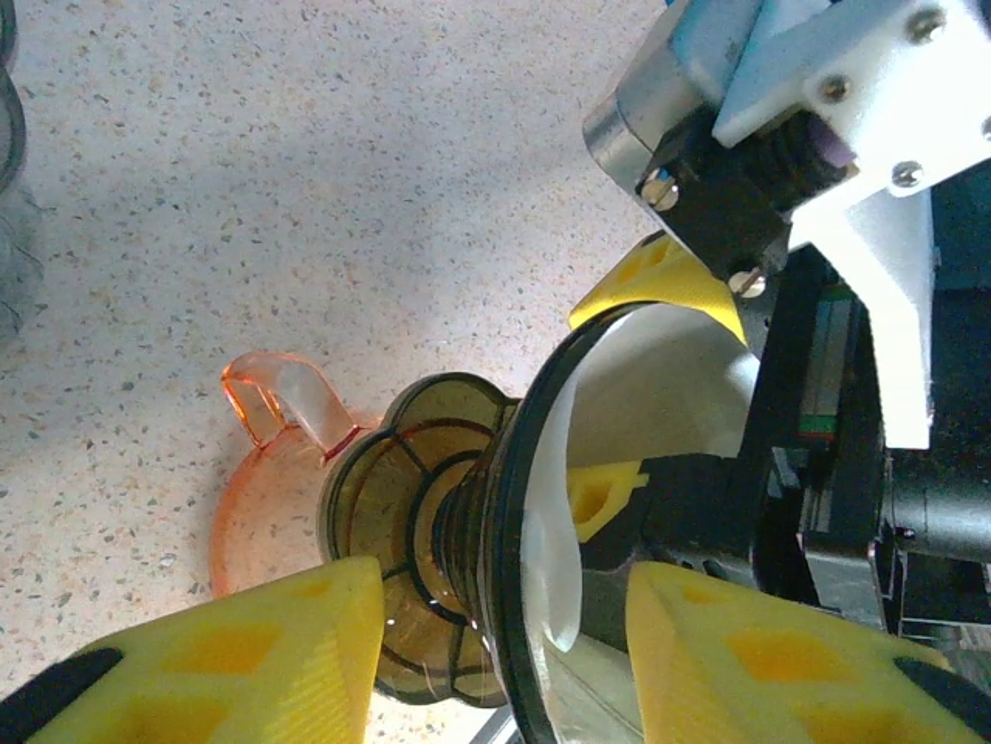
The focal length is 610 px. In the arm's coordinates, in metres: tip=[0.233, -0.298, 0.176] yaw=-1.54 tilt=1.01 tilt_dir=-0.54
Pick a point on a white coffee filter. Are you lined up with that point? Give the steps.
White coffee filter: at (658, 388)
Where the gripper would land if it went straight down: (202, 576)
Error right in the image ≈ 0.050 m
Error up in the image ≈ 0.044 m
Image right, in the arm's axes = (cos(yaw), sin(yaw)) = (cos(-1.54), sin(-1.54)) = (0.031, -1.000)
Image up, in the arm's axes = (-sin(yaw), cos(yaw)) = (1.000, 0.031)
Move = error right · image right + error up · image up = 0.050 · (0.031, -1.000) + 0.044 · (1.000, 0.031) = (0.046, -0.049) m
New position = tip + move = (0.233, -0.298) + (0.046, -0.049) = (0.279, -0.347) m
Distance to move = √(0.046² + (-0.049)²) = 0.067 m
Lined up (within 0.02 m)? 0.067 ≥ 0.02, so no
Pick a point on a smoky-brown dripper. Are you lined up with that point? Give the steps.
Smoky-brown dripper: at (411, 510)
Where the gripper would land if it went straight down: (202, 576)
Error right in the image ≈ 0.027 m
Error up in the image ≈ 0.019 m
Image right, in the arm's axes = (cos(yaw), sin(yaw)) = (cos(-1.54), sin(-1.54)) = (0.031, -1.000)
Image up, in the arm's axes = (-sin(yaw), cos(yaw)) = (1.000, 0.031)
Move = error right · image right + error up · image up = 0.027 · (0.031, -1.000) + 0.019 · (1.000, 0.031) = (0.020, -0.026) m
New position = tip + move = (0.233, -0.298) + (0.020, -0.026) = (0.253, -0.324) m
Distance to move = √(0.020² + (-0.026)²) = 0.033 m
Lined up (within 0.02 m)? 0.033 ≥ 0.02, so no
